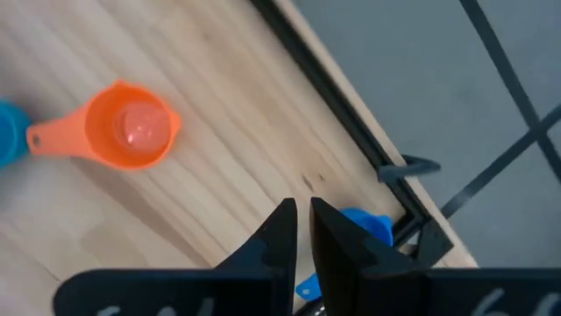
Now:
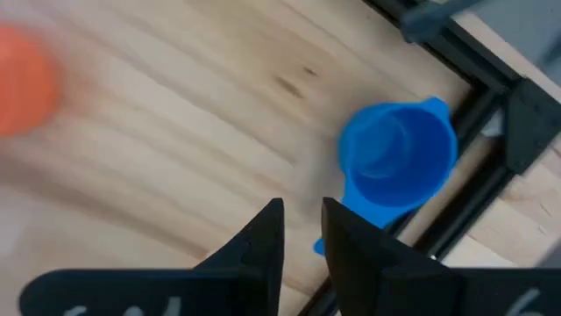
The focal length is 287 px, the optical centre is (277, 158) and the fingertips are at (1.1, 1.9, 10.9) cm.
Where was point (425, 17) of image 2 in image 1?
[391, 172]
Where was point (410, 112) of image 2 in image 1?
[372, 220]
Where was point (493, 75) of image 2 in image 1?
[418, 210]
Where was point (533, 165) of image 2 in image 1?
[433, 265]
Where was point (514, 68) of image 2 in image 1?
[428, 210]
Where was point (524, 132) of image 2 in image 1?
[428, 246]
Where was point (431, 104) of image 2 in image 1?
[384, 219]
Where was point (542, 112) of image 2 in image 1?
[438, 238]
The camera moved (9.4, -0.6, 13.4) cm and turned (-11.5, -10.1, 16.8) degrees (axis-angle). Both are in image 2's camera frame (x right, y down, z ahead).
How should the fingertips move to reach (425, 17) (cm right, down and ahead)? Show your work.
Same point in image 1: (391, 172)
Lens distortion: small
With the camera's turn undone = (391, 172) rotated by (11.5, 10.1, -16.8) degrees = (448, 67)
Parallax in y = 67 - 17 = 50 px
Pixels from centre = 67 - 158 = -91 px
Depth = (focal length × move down - pixels from centre × move ahead) / parallax = (287 × (-0.6) - (-91) × 13.4) / 50 = (-172.2 - (-1219.4)) / 50 = 1047.2 / 50 = 20.9 cm
Right of the camera ≈ 10.8 cm
Down from the camera ≈ -10.4 cm
From the fingertips = (right, down, depth) - fingertips = (10.8, -10.4, 20.9) - (1.1, 1.9, 10.9) = (9.7, -12.3, 10.0) cm
Is that point where the fingertips would close? no
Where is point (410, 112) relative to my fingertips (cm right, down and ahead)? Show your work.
Same point in image 1: (372, 220)
Lens distortion: small
With the camera's turn undone = (372, 220) rotated by (11.5, 10.1, -16.8) degrees = (437, 125)
Parallax in x = 437 - 410 = 27 px
Pixels from centre = 437 - 277 = 160 px
Depth = (focal length × move right - pixels from centre × move ahead) / parallax = (287 × 9.4 - 160 × 13.4) / 27 = (2697.8 - 2144) / 27 = 553.8 / 27 = 20.5 cm
Right of the camera = (x - centre x) × depth / focal length = (410 - 277) × 20.5 / 287 = 9.5 cm
Down from the camera = (y - centre y) × depth / focal length = (112 - 158) × 20.5 / 287 = -3.3 cm
From the fingertips = (right, down, depth) - fingertips = (9.5, -3.3, 20.5) - (1.1, 1.9, 10.9) = (8.4, -5.2, 9.6) cm
Is that point where the fingertips would close? no
